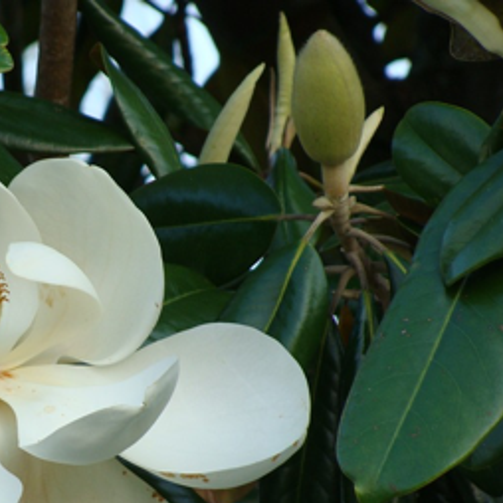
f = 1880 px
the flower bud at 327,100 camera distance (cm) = 74.8
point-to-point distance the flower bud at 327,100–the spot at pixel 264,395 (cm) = 15.5
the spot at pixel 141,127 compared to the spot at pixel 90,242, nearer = spot at pixel 90,242
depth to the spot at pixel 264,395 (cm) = 65.1
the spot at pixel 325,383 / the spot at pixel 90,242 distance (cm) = 13.8
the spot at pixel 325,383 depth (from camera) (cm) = 76.8
